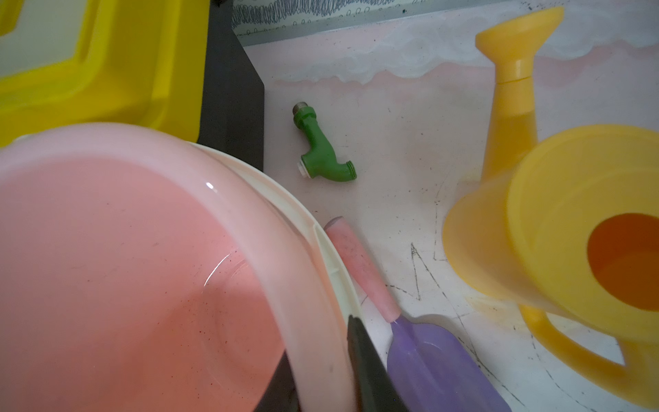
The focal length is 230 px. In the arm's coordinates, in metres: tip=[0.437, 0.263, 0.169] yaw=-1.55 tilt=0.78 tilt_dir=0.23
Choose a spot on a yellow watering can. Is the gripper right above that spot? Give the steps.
Yellow watering can: pixel (570, 249)
Going straight down, the gripper lands at: (327, 332)
Offset right in the image ≈ 0.113 m
Offset up in the image ≈ 0.033 m
Image right, in the arm's axes = (cos(yaw), sin(yaw)) = (cos(-1.55), sin(-1.55)) = (0.021, -1.000)
Image up, in the arm's axes = (-sin(yaw), cos(yaw)) = (1.000, 0.021)
Move = offset right × image right + offset up × image up = 0.113 × (0.021, -1.000) + 0.033 × (1.000, 0.021) = (0.035, -0.112) m
Target = tip + move = (0.437, 0.263) + (0.035, -0.112) = (0.472, 0.151) m
Distance to move = √(0.035² + (-0.112)²) = 0.117 m
Lined up (within 0.02 m)? 0.117 ≥ 0.02, so no
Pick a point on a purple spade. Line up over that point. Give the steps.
Purple spade: pixel (435, 363)
Going straight down, the gripper lands at: (327, 332)
Offset right in the image ≈ 0.068 m
Offset up in the image ≈ -0.046 m
Image right, in the arm's axes = (cos(yaw), sin(yaw)) = (cos(-1.55), sin(-1.55)) = (0.021, -1.000)
Image up, in the arm's axes = (-sin(yaw), cos(yaw)) = (1.000, 0.021)
Move = offset right × image right + offset up × image up = 0.068 × (0.021, -1.000) + (-0.046) × (1.000, 0.021) = (-0.045, -0.069) m
Target = tip + move = (0.437, 0.263) + (-0.045, -0.069) = (0.392, 0.194) m
Distance to move = √((-0.045)² + (-0.069)²) = 0.082 m
Lined up already (within 0.02 m)? 0.082 ≥ 0.02, so no
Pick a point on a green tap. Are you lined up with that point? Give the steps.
Green tap: pixel (320, 150)
Going straight down, the gripper lands at: (327, 332)
Offset right in the image ≈ -0.033 m
Offset up in the image ≈ 0.145 m
Image right, in the arm's axes = (cos(yaw), sin(yaw)) = (cos(-1.55), sin(-1.55)) = (0.021, -1.000)
Image up, in the arm's axes = (-sin(yaw), cos(yaw)) = (1.000, 0.021)
Move = offset right × image right + offset up × image up = -0.033 × (0.021, -1.000) + 0.145 × (1.000, 0.021) = (0.144, 0.036) m
Target = tip + move = (0.437, 0.263) + (0.144, 0.036) = (0.581, 0.299) m
Distance to move = √(0.144² + 0.036²) = 0.148 m
Lined up (within 0.02 m)? 0.148 ≥ 0.02, so no
